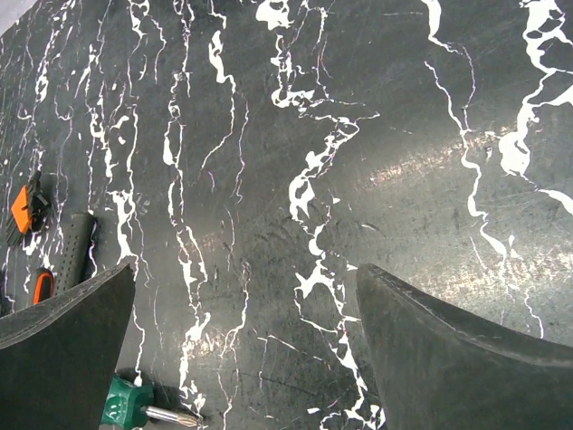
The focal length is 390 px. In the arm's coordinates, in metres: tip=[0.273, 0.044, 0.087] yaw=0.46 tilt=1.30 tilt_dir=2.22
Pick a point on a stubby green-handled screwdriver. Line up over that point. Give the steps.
Stubby green-handled screwdriver: at (128, 411)
Spot straight below the gripper: (312, 296)
Gap right in the picture ≈ -0.112 m
Gap up in the picture ≈ -0.059 m
Picture right, in the arm's axes = (cos(yaw), sin(yaw)) = (cos(0.46), sin(0.46)) = (0.896, 0.444)
Picture up, in the arm's axes = (-sin(yaw), cos(yaw)) = (-0.444, 0.896)
Move = gap right × picture right + gap up × picture up = -0.112 × (0.896, 0.444) + (-0.059) × (-0.444, 0.896) = (-0.074, -0.103) m
Goal = tip + move = (0.273, 0.044) + (-0.074, -0.103) = (0.199, -0.059) m
Distance to move = √((-0.074)² + (-0.103)²) = 0.127 m
Lined up to begin with (within 0.02 m)? 0.127 ≥ 0.02, so no
